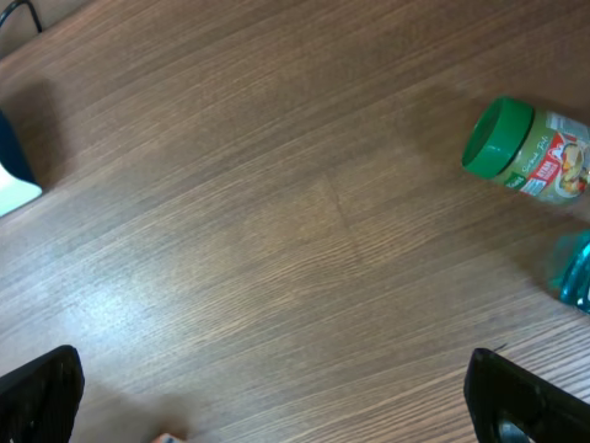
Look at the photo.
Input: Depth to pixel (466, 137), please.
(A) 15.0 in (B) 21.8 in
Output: (A) 15.0 in
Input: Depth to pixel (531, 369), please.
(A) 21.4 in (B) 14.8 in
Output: (B) 14.8 in
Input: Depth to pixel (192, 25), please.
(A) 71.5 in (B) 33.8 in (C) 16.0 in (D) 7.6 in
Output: (C) 16.0 in
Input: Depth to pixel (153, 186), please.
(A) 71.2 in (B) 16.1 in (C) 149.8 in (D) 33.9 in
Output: (B) 16.1 in
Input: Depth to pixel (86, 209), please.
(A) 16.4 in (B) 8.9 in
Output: (A) 16.4 in
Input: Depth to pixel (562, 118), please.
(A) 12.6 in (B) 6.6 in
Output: (A) 12.6 in
